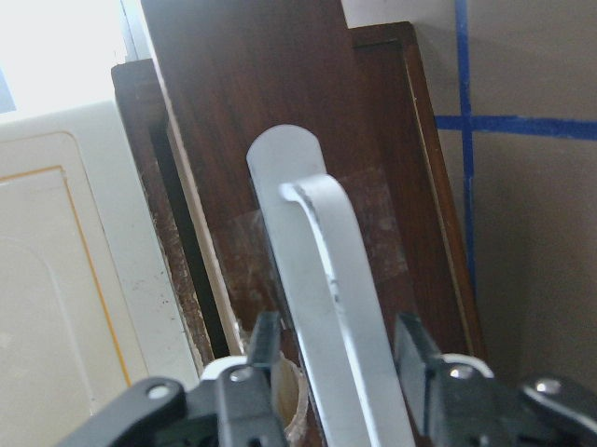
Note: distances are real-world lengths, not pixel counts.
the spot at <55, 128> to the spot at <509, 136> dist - 10.3 inches
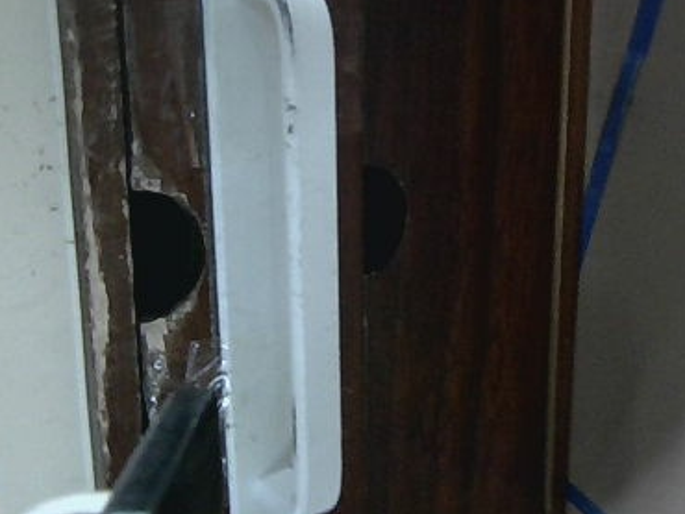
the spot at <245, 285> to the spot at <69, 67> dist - 3.1 inches
